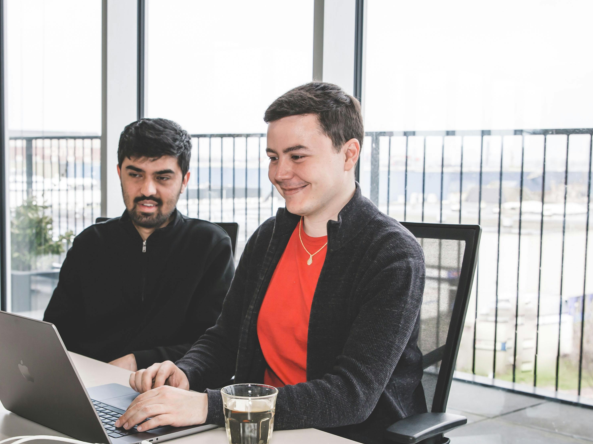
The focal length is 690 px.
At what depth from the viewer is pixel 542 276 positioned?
215 cm

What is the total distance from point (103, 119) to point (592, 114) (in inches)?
82.6

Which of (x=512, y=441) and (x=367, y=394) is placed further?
(x=512, y=441)

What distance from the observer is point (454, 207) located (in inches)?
90.3

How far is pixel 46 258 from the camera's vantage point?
383cm

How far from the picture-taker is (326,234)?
5.13ft

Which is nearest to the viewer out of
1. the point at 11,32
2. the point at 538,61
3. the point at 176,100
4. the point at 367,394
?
the point at 367,394

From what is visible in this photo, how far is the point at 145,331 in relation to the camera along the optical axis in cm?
203

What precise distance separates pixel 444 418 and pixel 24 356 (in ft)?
2.60

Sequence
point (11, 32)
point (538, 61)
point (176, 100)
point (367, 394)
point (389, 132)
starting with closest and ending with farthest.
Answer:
point (367, 394) → point (538, 61) → point (389, 132) → point (176, 100) → point (11, 32)

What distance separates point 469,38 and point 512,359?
3.35 feet

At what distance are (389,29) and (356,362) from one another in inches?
57.1

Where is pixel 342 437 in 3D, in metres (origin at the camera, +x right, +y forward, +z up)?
(0.09, 1.28, -0.40)

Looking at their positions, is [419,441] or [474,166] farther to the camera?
[474,166]

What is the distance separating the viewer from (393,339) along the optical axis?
1286mm

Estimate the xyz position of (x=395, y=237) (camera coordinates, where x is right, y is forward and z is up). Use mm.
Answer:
(202, 1412, -31)

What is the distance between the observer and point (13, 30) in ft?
12.6

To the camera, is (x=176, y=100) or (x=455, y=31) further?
(x=176, y=100)

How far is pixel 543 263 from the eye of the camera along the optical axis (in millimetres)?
2149

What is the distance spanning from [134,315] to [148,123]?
578 mm

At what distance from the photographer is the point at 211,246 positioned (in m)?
2.08

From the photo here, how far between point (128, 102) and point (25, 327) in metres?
2.32

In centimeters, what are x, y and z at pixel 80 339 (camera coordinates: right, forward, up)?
(-66, 211, -36)
